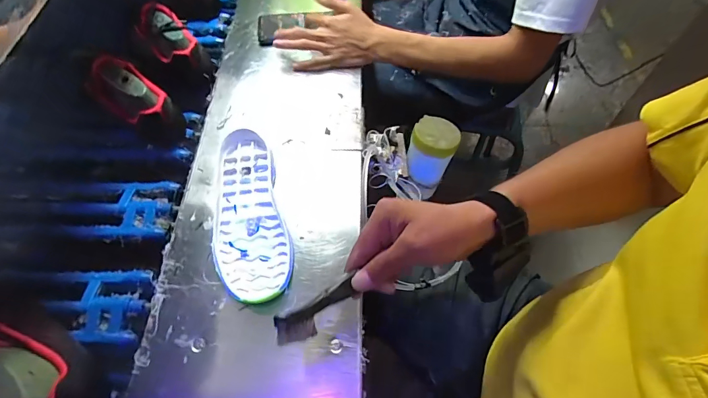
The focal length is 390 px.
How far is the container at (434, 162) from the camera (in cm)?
65.1
